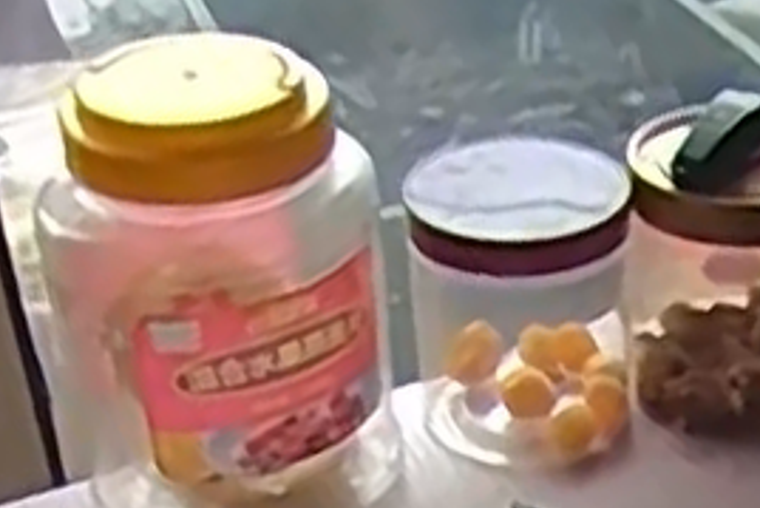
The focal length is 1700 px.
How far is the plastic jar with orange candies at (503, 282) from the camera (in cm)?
66.7
